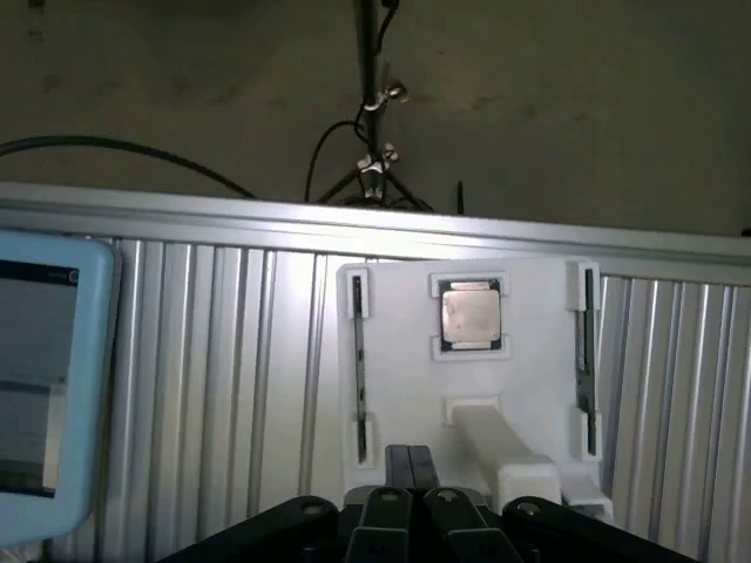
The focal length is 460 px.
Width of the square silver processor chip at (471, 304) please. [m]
0.043m or so.

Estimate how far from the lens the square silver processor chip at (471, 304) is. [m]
The camera is 0.337m from the square silver processor chip at (471, 304).

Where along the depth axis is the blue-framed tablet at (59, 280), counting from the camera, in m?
Estimated at 0.322m.

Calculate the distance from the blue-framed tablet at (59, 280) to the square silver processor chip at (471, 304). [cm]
Best guess: 29.3cm.

